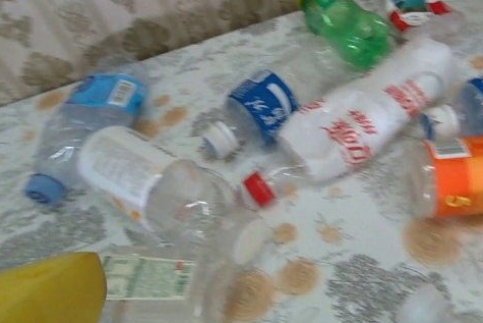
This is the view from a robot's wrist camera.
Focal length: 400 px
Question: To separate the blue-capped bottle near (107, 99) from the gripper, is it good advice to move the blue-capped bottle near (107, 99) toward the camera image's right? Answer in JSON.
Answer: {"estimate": "no"}

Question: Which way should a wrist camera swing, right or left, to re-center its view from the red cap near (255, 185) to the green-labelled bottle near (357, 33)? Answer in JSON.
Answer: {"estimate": "right"}

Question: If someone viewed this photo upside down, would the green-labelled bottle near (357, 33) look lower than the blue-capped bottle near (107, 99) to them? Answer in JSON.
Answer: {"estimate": "yes"}

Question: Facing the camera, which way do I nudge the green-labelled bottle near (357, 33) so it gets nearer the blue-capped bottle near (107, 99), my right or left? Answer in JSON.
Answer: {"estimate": "right"}

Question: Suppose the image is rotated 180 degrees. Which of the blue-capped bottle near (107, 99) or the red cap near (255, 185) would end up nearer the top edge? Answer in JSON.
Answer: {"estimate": "the red cap"}

